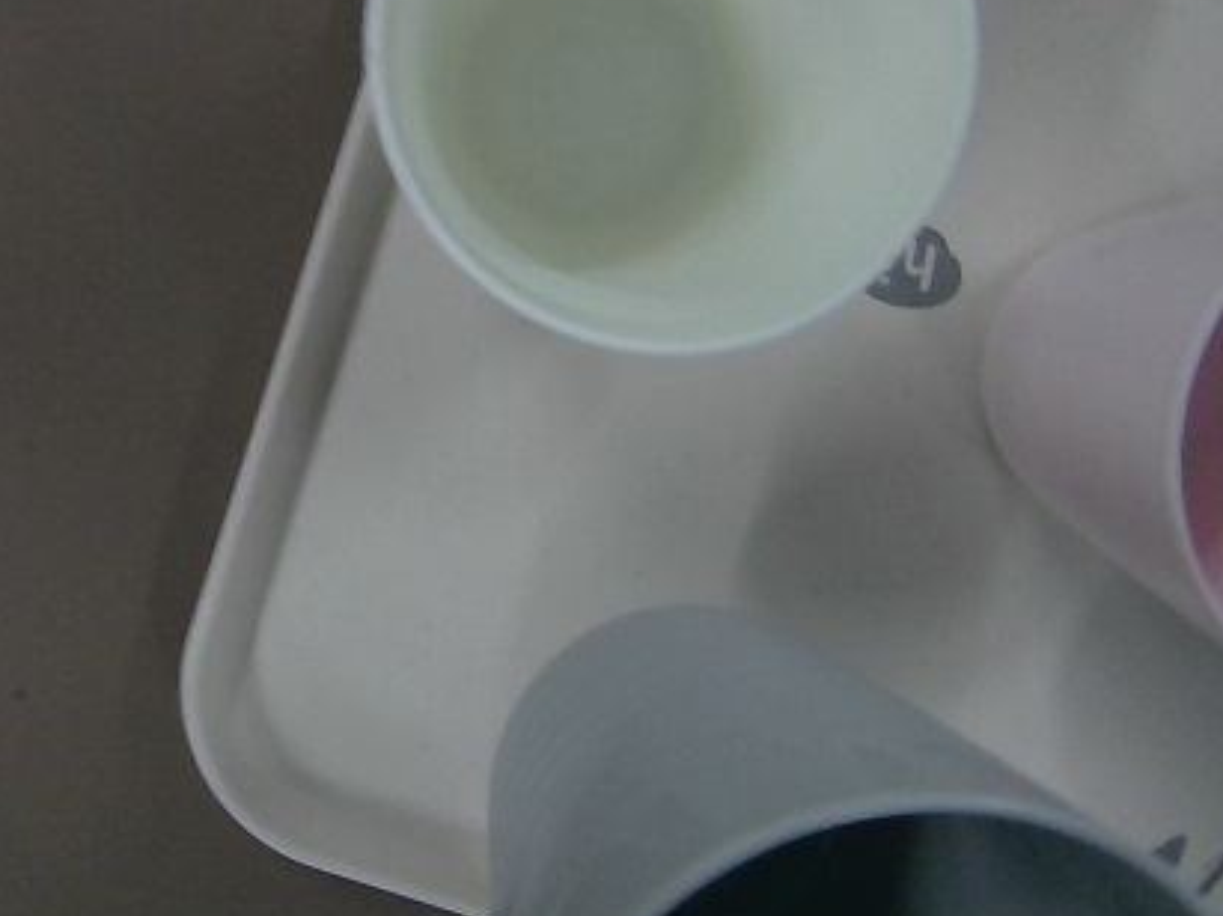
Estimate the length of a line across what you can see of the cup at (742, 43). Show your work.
Physical span ≈ 7.7 cm
Edges: (367, 43), (974, 43)
Span in the image = 974 - 367 = 607 px
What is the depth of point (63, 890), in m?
0.267
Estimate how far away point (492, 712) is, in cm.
26.6
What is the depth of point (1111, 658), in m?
0.268
